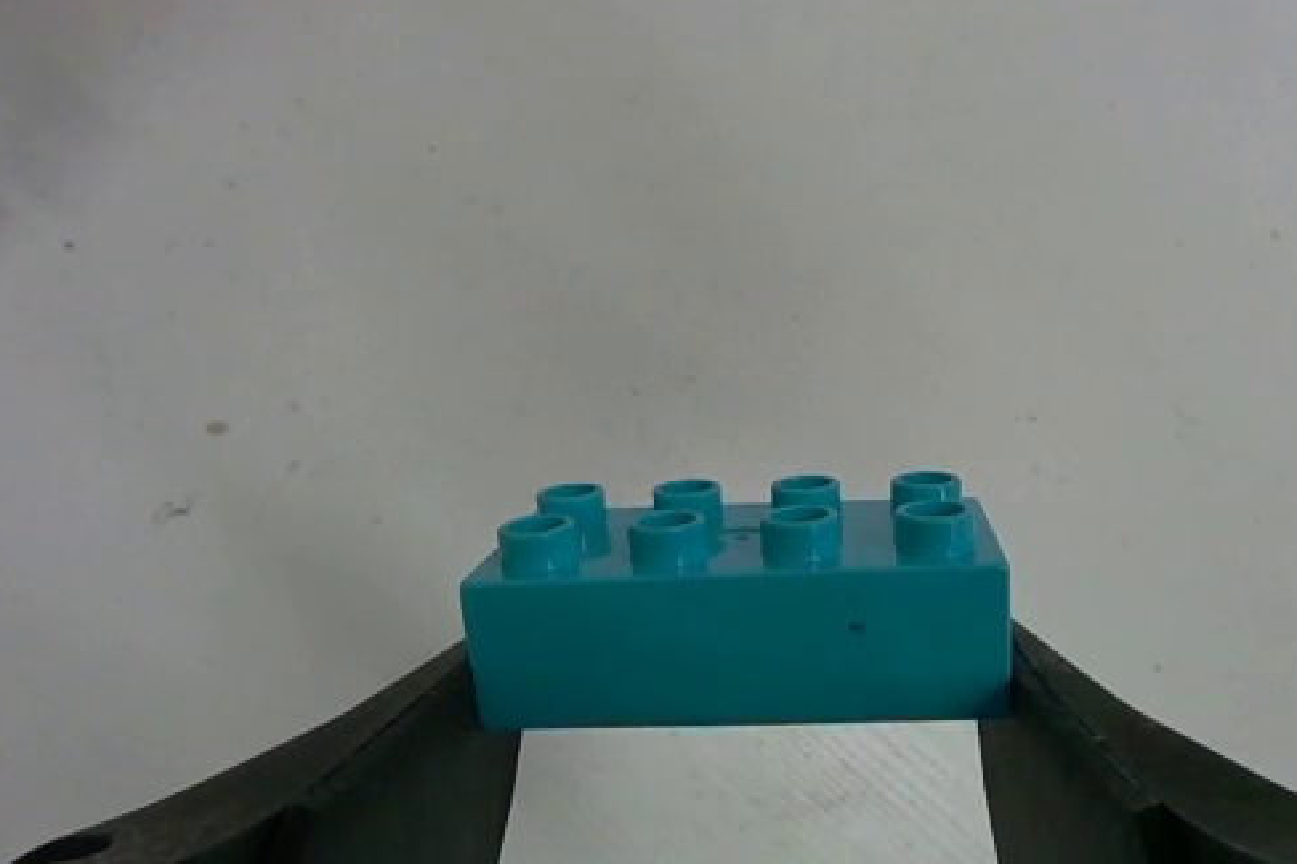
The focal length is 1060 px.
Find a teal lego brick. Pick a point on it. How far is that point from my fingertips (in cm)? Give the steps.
Where the fingertips would meet: at (749, 646), depth ≈ 14.9 cm
Teal lego brick: at (689, 610), depth ≈ 12.2 cm
Forward = object depth - fingertip depth = 12.2 - 14.9 = -2.7 cm
Right of the fingertips ≈ -0.6 cm
Down from the fingertips ≈ -0.8 cm
Total distance = sqrt(forward^2 + right^2 + down^2) = sqrt((-2.7)^2 + (-0.6)^2 + (-0.8)^2) = 2.9 cm
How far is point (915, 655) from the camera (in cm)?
12.2
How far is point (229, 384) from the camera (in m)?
0.32
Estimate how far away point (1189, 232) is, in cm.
41.7
